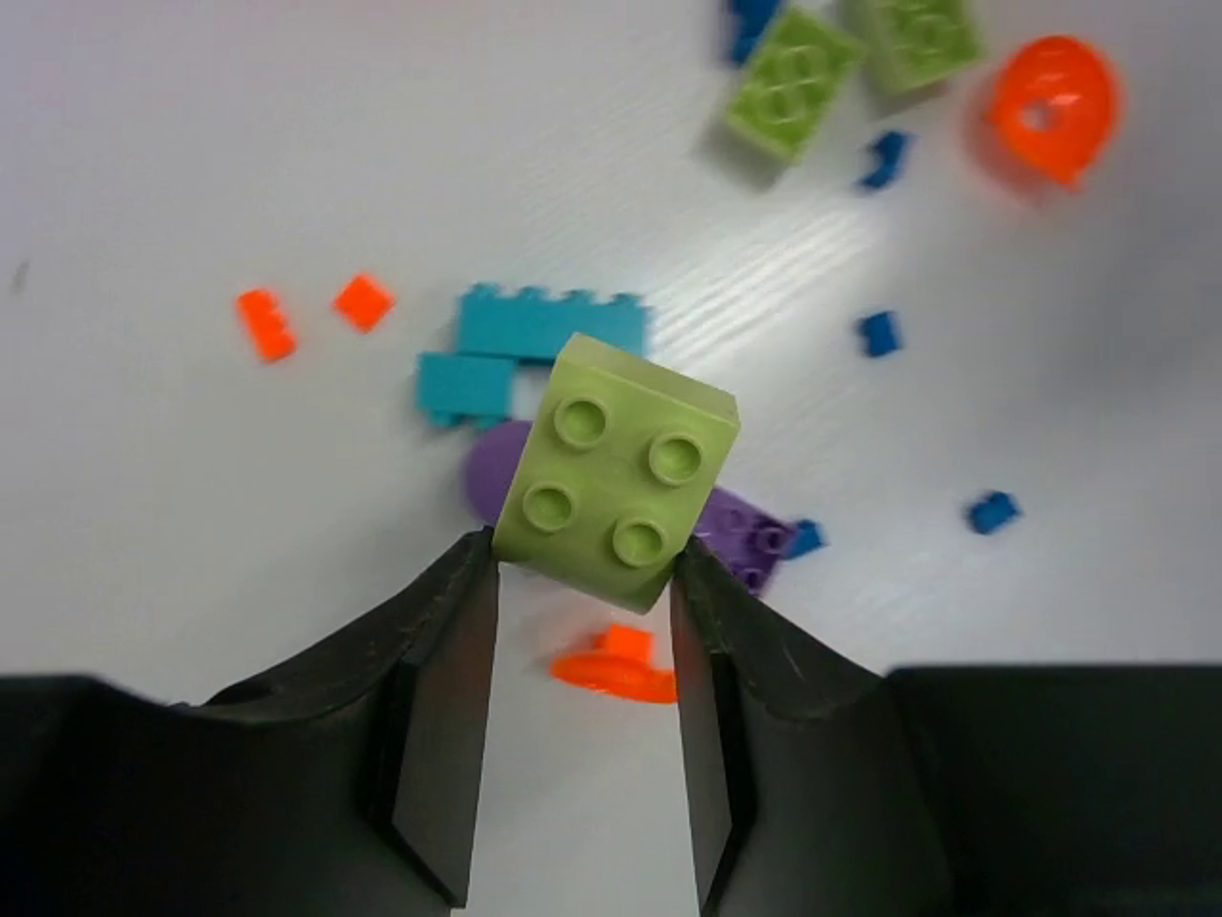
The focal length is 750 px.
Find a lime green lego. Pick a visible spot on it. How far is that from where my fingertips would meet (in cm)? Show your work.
Where the fingertips would meet: at (584, 552), depth ≈ 14.9 cm
Lime green lego: at (631, 440), depth ≈ 12.2 cm
Ahead = object depth - fingertip depth = 12.2 - 14.9 = -2.7 cm
Right of the fingertips ≈ 0.9 cm
Down from the fingertips ≈ -2.2 cm
Total distance = √(ahead² + right² + down²) = √((-2.7)² + 0.9² + (-2.2)²) = 3.6 cm
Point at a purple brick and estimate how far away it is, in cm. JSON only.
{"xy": [736, 530], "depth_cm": 26.3}
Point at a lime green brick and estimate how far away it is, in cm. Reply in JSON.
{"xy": [923, 39], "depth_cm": 26.3}
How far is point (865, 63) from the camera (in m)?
0.28
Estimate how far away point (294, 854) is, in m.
0.06
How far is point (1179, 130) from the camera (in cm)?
29.1
